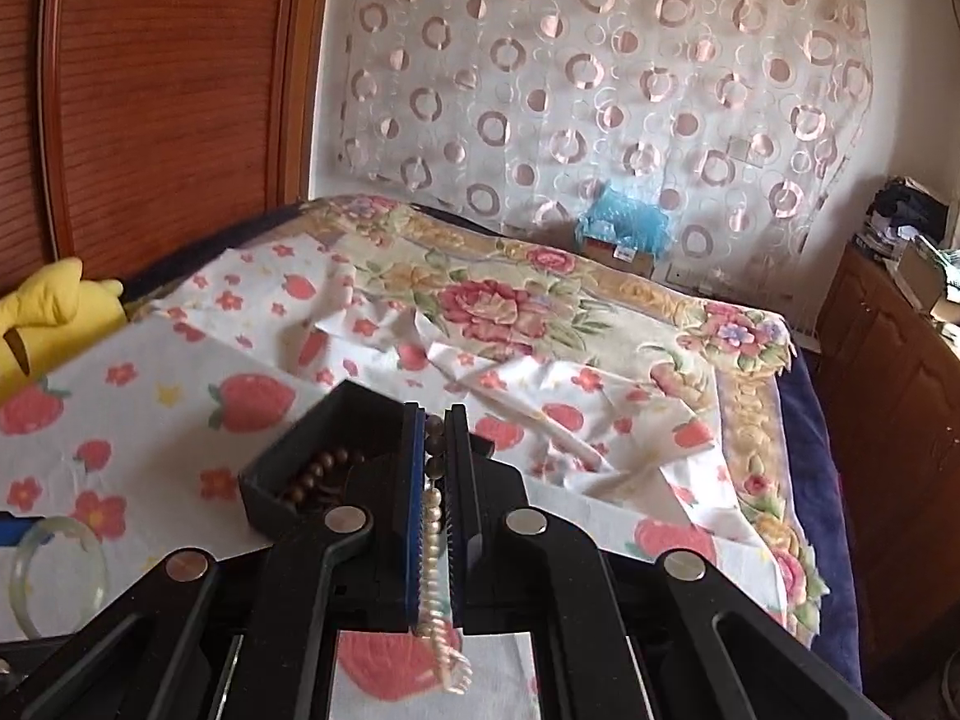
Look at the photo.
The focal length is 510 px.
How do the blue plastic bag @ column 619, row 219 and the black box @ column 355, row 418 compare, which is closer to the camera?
the black box
